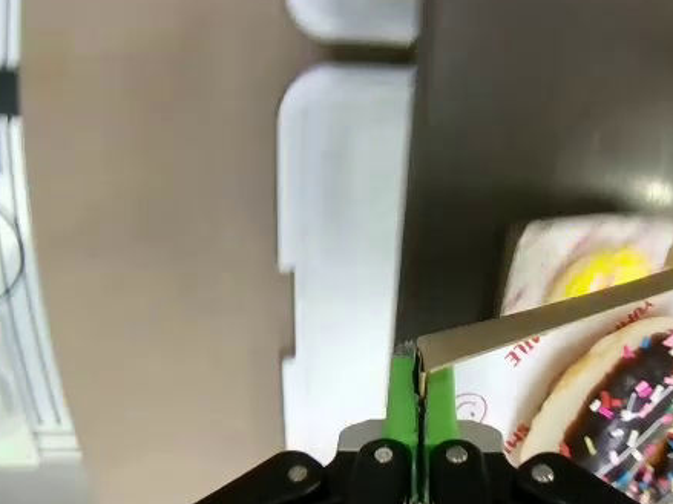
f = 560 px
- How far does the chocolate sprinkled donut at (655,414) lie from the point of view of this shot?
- Its depth is about 147 mm.
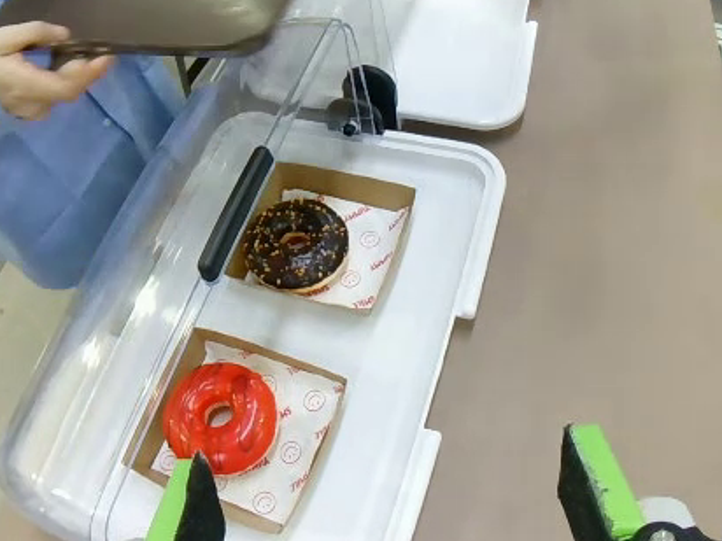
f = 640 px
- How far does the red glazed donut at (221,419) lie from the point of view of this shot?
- Its depth is about 480 mm.
